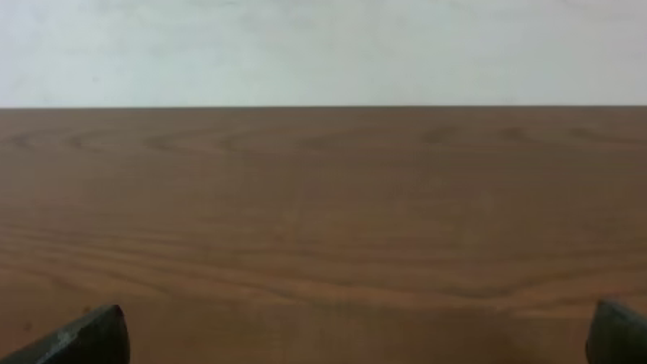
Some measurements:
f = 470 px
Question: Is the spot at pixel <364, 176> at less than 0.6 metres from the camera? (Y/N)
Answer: Y

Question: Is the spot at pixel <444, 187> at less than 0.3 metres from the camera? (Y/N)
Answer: N

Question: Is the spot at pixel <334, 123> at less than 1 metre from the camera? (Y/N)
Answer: Y

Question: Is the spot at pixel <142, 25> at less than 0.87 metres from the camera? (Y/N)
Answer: Y

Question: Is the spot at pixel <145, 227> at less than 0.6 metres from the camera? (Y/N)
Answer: Y

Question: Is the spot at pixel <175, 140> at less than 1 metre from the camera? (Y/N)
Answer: Y

